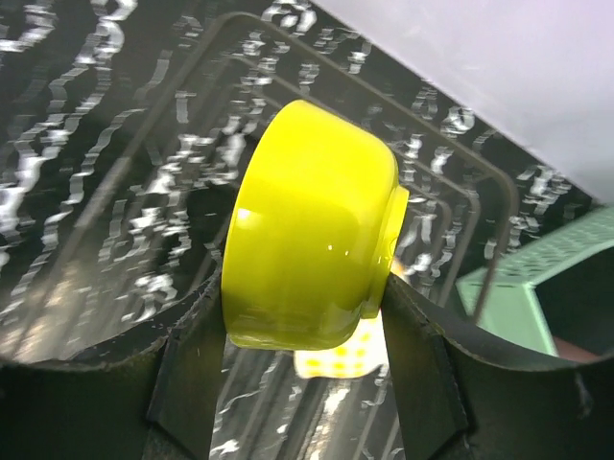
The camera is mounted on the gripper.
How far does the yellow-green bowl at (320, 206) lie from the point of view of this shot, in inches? Its depth is about 4.7 inches.
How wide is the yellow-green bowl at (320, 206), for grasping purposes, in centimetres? Around 5.6 centimetres across.
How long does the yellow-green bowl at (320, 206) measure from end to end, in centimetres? I make the yellow-green bowl at (320, 206) about 8.7 centimetres.
